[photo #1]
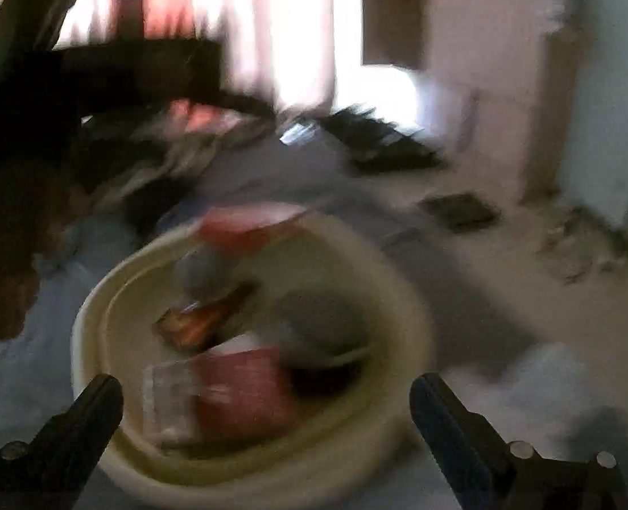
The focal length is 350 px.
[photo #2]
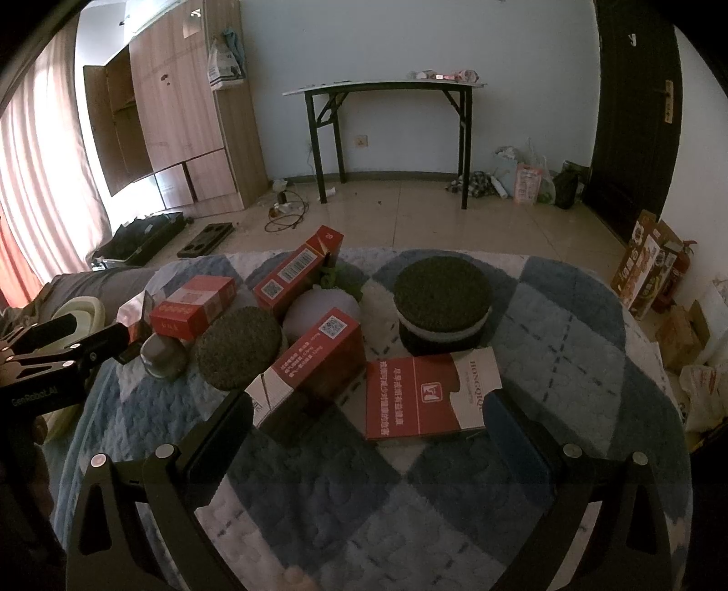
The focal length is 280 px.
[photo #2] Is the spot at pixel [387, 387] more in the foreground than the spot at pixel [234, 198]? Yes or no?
Yes.
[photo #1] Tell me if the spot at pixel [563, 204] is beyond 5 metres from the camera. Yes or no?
No.
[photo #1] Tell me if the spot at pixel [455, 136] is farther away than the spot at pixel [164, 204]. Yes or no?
Yes.
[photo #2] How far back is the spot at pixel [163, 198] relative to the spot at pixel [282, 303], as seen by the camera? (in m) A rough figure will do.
Approximately 1.8 metres.
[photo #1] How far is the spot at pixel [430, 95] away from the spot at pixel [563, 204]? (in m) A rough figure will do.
Approximately 1.3 metres.
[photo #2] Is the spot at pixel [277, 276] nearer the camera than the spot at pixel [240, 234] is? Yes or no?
Yes.
